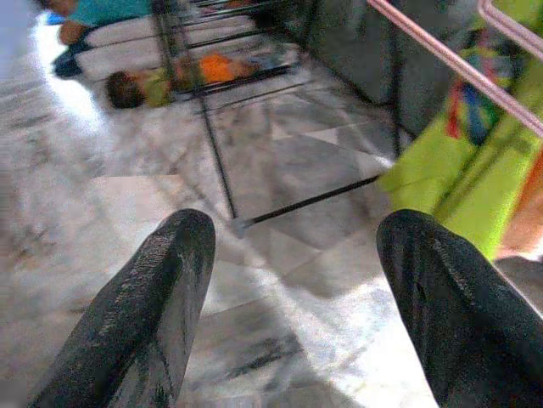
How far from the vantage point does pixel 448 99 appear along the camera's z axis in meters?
0.453

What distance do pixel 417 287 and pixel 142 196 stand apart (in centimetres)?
108.3

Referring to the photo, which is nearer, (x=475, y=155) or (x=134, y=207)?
(x=475, y=155)

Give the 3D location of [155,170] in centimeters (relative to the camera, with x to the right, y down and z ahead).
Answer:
(-39.6, -11.1, 114.4)

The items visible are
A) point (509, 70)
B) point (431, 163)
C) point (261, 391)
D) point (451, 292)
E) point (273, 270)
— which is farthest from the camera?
point (273, 270)

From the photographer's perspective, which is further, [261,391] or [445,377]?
[261,391]

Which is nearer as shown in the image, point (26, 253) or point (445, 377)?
point (445, 377)

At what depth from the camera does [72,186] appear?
110.1cm

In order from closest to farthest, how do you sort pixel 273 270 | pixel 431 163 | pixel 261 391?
pixel 431 163, pixel 261 391, pixel 273 270

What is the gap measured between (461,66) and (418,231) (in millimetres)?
326

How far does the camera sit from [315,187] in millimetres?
1071

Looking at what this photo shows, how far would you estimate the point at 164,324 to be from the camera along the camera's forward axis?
0.062 m

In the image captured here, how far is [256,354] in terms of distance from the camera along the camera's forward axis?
0.759 metres

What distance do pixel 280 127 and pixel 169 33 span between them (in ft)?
1.585

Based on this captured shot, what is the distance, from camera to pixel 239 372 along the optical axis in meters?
0.735

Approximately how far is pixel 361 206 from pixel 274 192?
263mm

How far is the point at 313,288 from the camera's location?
855 mm

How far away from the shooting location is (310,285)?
862 mm

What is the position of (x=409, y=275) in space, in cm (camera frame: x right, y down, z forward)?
(3.3, 1.7, 8.3)

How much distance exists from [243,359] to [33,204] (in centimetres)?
81.3

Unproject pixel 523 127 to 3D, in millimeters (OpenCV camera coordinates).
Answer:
(261, -80, 359)

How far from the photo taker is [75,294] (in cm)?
87.0

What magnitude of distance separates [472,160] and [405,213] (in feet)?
1.298
